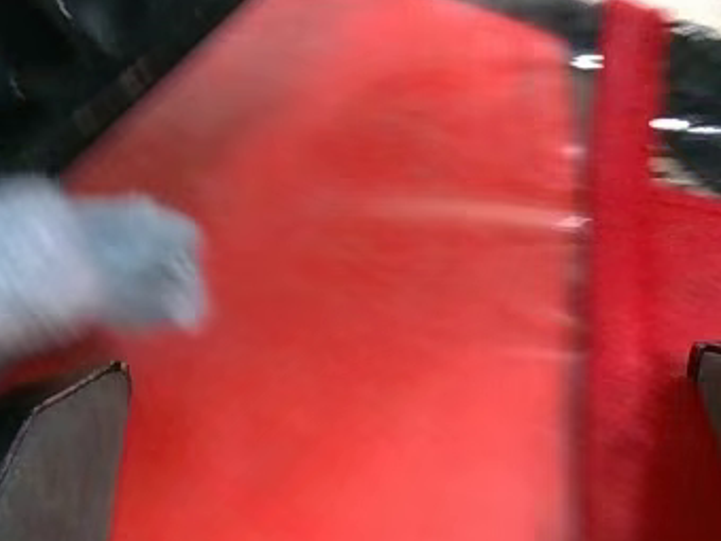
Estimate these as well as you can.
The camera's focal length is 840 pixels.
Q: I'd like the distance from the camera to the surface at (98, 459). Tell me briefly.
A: 8 centimeters.
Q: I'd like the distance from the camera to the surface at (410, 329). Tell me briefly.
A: 11 centimeters.
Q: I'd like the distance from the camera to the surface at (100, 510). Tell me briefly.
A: 8 centimeters.
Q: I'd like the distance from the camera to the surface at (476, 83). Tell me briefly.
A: 14 centimeters.
